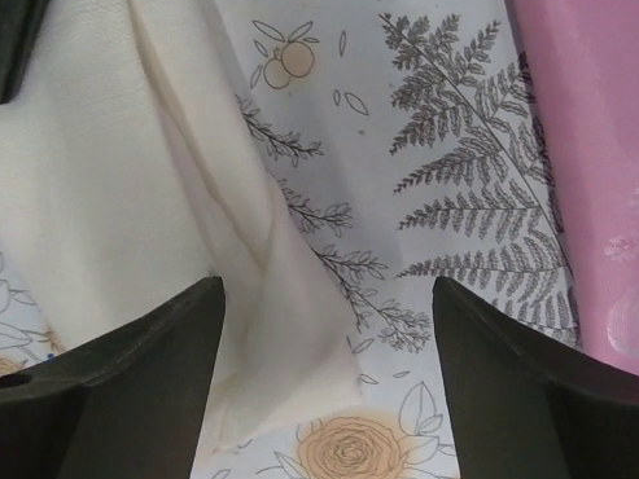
Between point (160, 312) and point (297, 312), how far is it? (Unit: metres)
0.054m
Between point (294, 244) and point (638, 73), how far is it? (Unit: metres)
0.107m
Between point (573, 244) and point (398, 438), how far is it? (Unit: metres)
0.101m
For this image, determine the depth of point (294, 244). (Unit: metres)
0.154m
